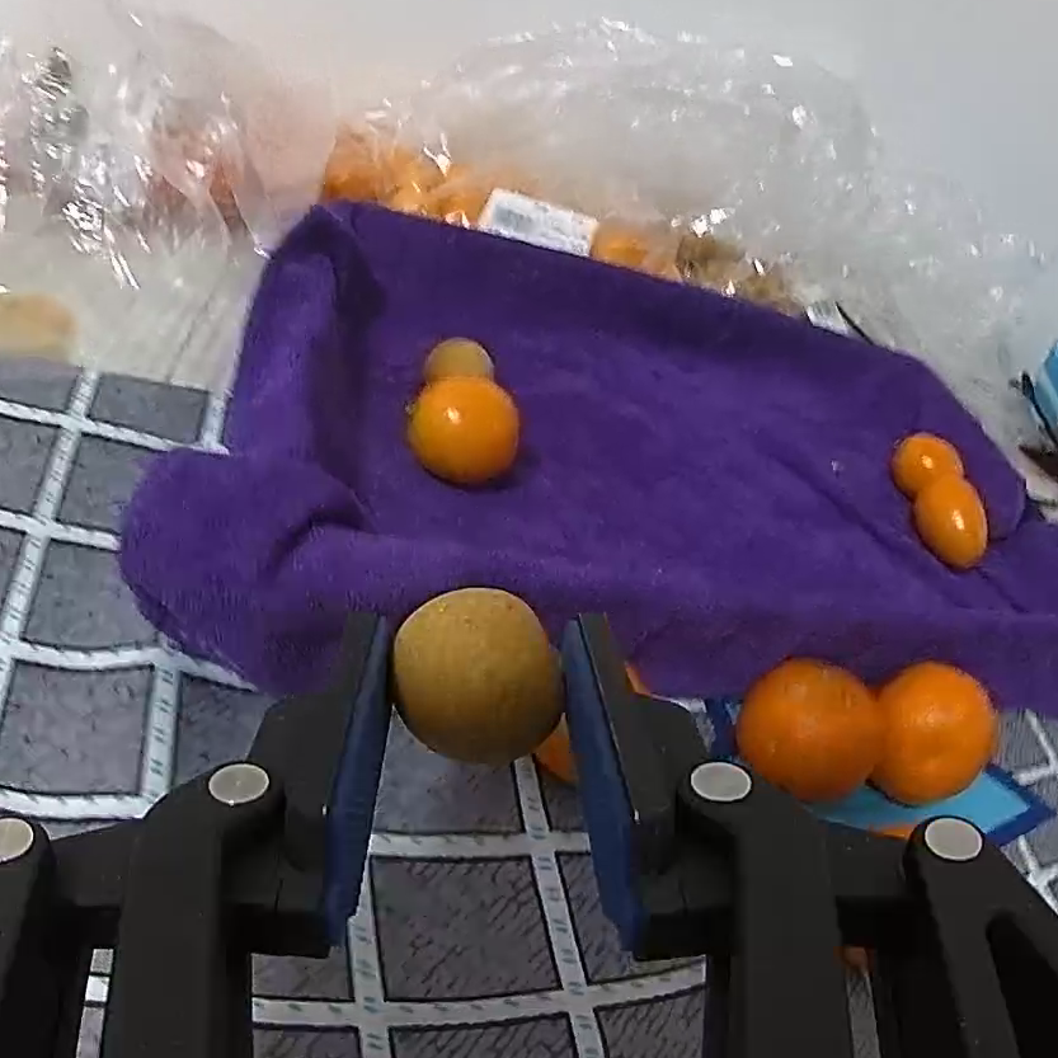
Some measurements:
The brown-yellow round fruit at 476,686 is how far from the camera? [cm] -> 10.5
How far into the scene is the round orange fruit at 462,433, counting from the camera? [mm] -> 230
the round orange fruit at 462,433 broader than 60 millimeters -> no
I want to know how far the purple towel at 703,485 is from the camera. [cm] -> 28.2
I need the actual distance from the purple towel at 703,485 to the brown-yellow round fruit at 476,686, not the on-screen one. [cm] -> 19.7
